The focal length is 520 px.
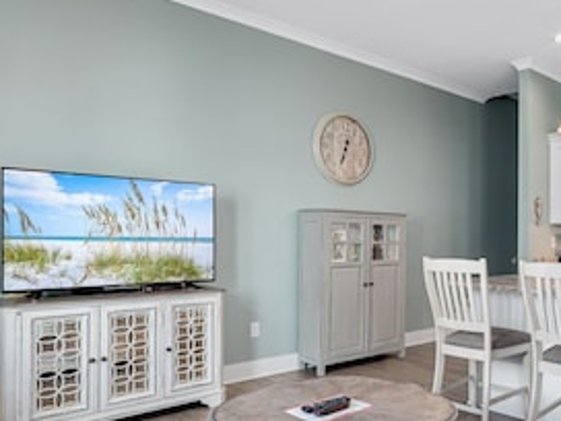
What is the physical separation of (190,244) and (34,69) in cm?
140

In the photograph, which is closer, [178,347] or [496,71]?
[178,347]

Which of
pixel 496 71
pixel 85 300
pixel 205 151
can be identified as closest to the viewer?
pixel 85 300

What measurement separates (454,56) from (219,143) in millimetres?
2432

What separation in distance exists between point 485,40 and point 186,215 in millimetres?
2959

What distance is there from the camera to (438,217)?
5.75 metres

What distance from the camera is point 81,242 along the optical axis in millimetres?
3645

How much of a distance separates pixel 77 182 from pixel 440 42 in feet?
10.3

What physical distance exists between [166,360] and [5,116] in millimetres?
1739

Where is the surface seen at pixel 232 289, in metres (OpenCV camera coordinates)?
(-0.33, 0.65, 4.42)

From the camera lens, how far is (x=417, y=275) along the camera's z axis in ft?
18.1

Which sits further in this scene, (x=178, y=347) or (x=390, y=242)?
(x=390, y=242)

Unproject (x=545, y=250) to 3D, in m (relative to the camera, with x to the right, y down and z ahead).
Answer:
(2.78, 0.41, 5.01)

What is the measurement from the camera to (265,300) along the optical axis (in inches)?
179

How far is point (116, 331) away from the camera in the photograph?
11.5 feet

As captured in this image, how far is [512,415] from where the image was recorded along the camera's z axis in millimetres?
3082

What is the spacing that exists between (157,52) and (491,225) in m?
4.24

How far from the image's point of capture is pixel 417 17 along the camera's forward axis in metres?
4.22

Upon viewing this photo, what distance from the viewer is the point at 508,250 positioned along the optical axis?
6.37m

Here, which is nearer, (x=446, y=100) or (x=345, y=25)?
(x=345, y=25)

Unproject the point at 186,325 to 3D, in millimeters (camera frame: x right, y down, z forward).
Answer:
(-567, 772, 3742)

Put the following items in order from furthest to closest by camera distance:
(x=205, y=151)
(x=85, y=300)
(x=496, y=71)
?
1. (x=496, y=71)
2. (x=205, y=151)
3. (x=85, y=300)

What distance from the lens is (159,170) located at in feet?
13.6
